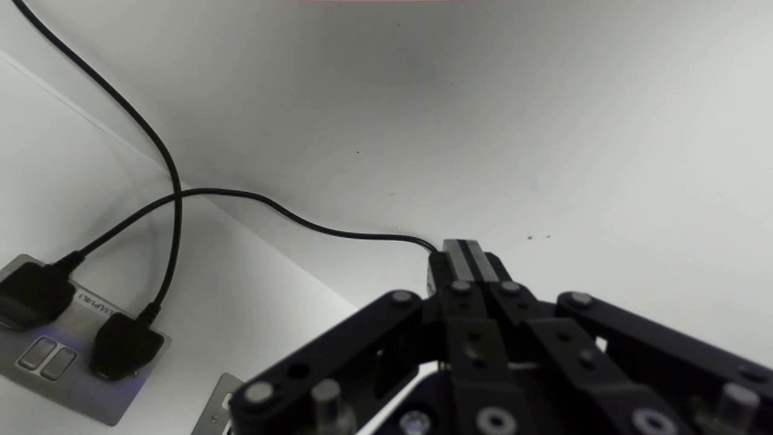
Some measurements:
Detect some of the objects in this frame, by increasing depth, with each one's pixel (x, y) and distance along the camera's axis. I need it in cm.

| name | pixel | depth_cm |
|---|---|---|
| black power plug | [34, 295] | 32.9 |
| black power plug | [123, 345] | 34.9 |

